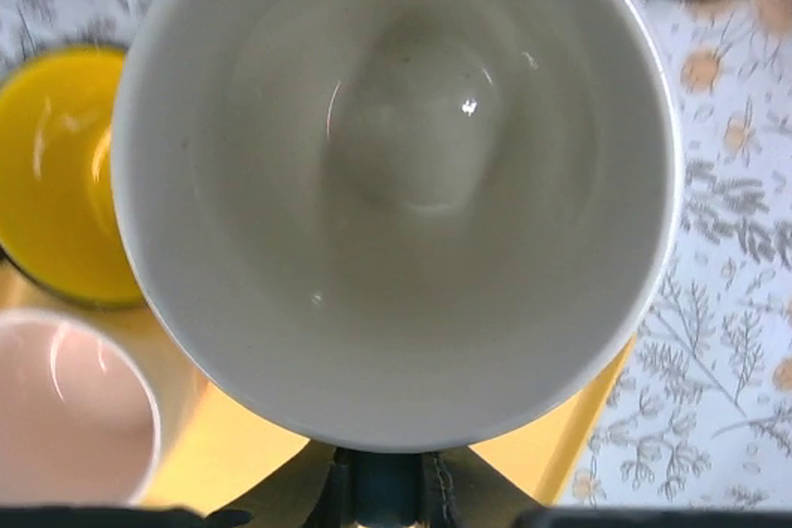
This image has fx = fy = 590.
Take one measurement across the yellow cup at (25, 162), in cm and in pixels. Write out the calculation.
Real span ≈ 7.0 cm
Opposite edges: (18, 68), (35, 282)
Apparent span = √((35 − 18)² + (282 − 68)²) = 215 px
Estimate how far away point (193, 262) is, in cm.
9.9
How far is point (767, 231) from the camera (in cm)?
30.8
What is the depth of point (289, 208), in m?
0.122
